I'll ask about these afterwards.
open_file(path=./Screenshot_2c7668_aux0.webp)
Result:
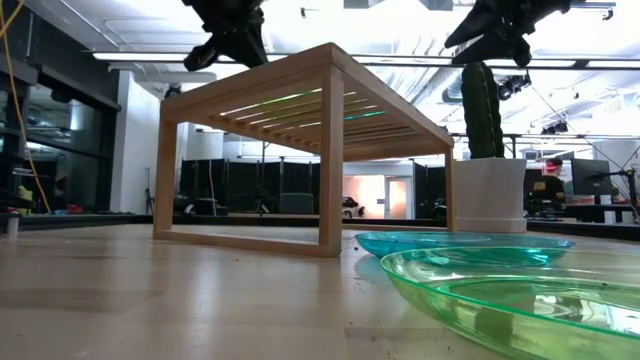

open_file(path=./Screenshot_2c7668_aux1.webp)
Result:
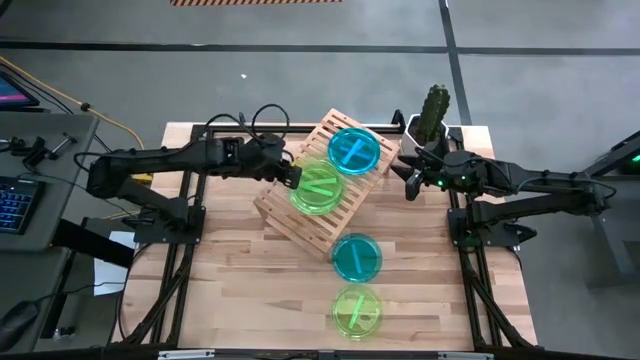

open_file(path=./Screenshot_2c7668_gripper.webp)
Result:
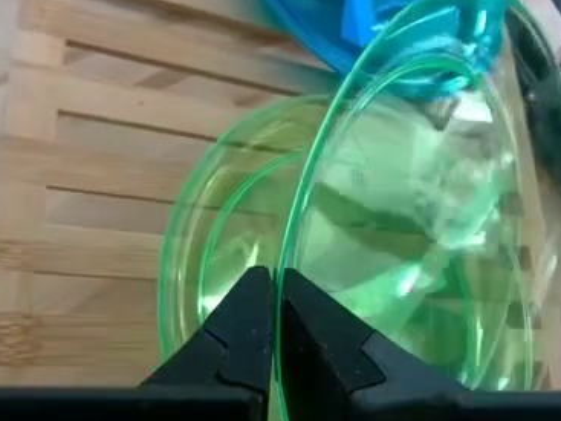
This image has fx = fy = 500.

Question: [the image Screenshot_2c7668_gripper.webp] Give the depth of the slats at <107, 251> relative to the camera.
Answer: 15 centimeters

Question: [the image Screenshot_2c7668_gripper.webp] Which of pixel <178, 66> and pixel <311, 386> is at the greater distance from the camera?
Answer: pixel <178, 66>

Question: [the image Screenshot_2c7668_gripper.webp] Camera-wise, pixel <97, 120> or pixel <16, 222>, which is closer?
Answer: pixel <16, 222>

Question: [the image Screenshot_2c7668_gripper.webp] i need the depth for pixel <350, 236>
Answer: 16 centimeters

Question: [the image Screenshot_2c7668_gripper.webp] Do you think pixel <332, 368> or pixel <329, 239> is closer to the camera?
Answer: pixel <332, 368>

